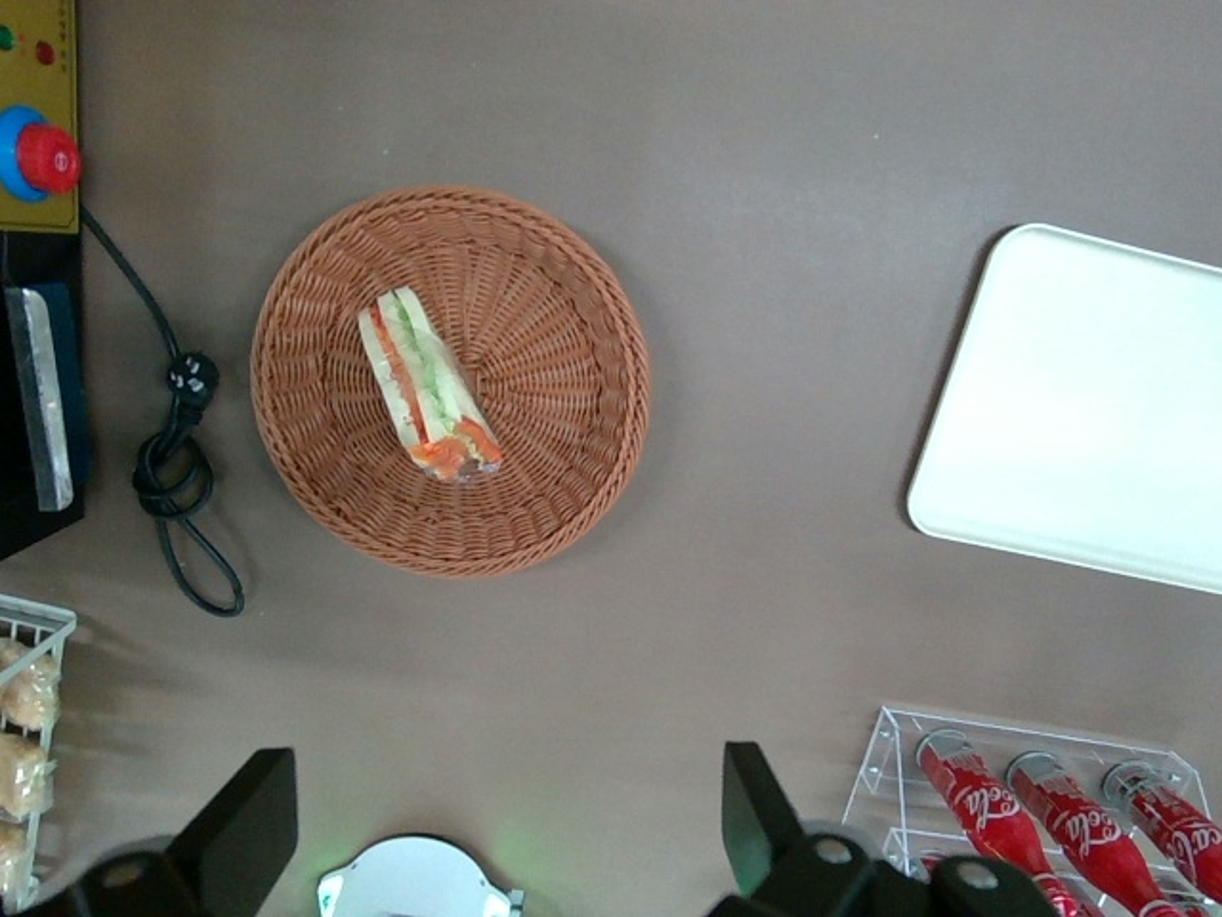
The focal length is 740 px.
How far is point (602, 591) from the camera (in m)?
0.643
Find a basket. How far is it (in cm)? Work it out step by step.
Pixel: (527, 306)
Opposite edges: (252, 382), (648, 382)
Apparent size = 648 - 252 = 396 px
Real size ≈ 29.0 cm
Distance from the camera = focal length × real size / apparent size = 740 × 29.0 / 396 = 54.2 cm
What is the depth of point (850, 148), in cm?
56.1
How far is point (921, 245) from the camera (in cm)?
58.0
